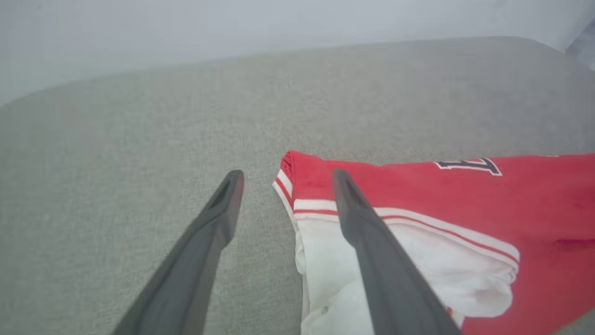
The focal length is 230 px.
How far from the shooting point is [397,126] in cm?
26.0

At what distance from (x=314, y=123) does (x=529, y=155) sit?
0.239 meters

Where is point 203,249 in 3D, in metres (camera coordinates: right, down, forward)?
(-0.029, 0.027, 0.069)

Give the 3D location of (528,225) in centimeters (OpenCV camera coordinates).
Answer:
(19.5, 5.6, 18.2)

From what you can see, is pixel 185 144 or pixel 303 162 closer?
pixel 303 162

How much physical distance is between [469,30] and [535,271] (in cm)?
72.9

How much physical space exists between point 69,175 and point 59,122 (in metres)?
0.108

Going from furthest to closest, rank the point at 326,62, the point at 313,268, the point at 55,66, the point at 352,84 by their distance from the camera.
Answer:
1. the point at 55,66
2. the point at 326,62
3. the point at 352,84
4. the point at 313,268

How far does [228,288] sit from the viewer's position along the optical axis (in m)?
0.161

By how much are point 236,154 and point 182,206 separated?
70 mm

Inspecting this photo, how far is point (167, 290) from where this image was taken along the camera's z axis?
2.23 inches

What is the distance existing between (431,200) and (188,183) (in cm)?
21.8

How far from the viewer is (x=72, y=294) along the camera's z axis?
154mm

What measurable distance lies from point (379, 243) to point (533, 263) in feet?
0.646

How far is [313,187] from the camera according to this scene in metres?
0.186

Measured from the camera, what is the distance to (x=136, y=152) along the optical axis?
23.2 cm

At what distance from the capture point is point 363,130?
0.836 feet

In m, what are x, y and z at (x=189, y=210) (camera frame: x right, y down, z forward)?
(-0.092, 0.044, 0.193)

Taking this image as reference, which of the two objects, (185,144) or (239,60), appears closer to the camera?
(185,144)

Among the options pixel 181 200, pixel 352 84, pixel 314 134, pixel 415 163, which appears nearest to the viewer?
pixel 181 200

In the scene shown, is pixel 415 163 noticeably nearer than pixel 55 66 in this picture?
Yes

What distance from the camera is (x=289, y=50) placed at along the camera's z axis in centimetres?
55.1

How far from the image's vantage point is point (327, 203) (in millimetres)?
179
